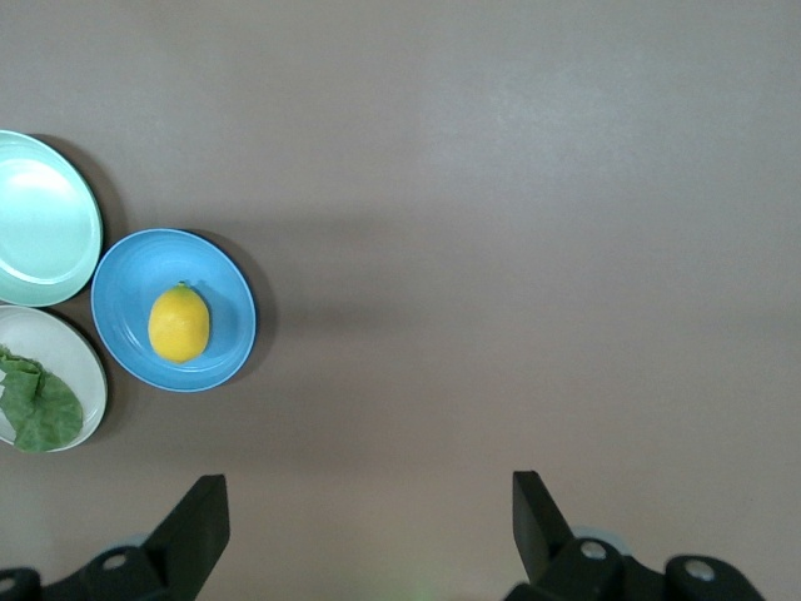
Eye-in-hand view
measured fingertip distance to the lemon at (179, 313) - 430 millimetres
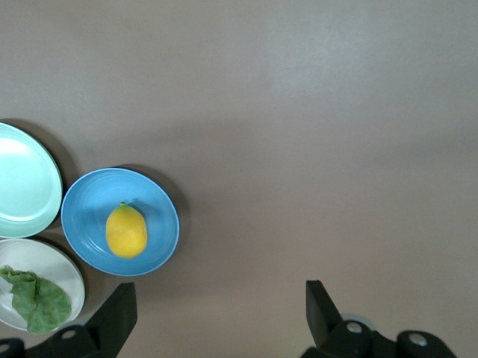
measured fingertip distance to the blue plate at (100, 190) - 389 millimetres
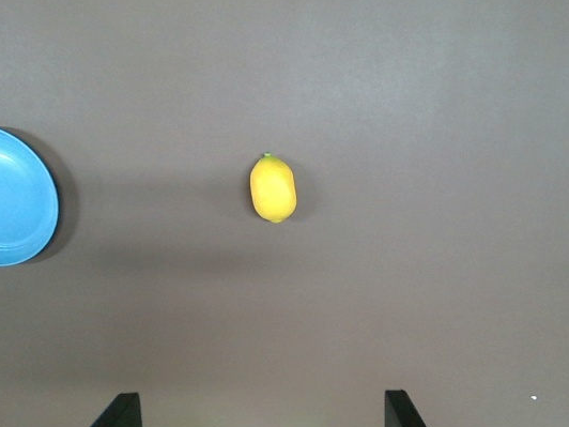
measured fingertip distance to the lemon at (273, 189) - 391 millimetres
